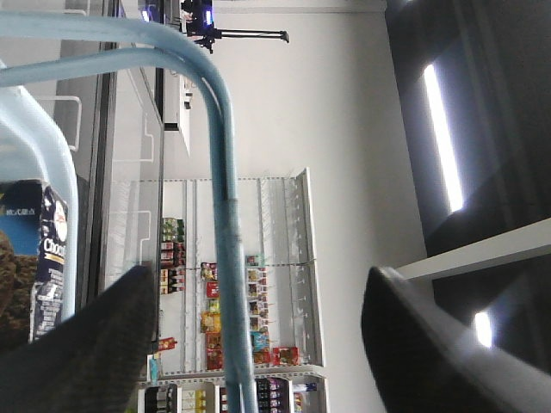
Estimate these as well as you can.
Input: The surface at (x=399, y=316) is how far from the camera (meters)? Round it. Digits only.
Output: 0.10
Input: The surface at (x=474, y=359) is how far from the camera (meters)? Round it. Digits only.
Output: 0.08
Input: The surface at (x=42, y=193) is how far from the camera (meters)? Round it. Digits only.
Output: 0.22
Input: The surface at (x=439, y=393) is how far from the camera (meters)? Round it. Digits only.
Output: 0.08
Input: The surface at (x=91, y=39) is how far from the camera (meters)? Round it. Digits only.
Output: 0.17
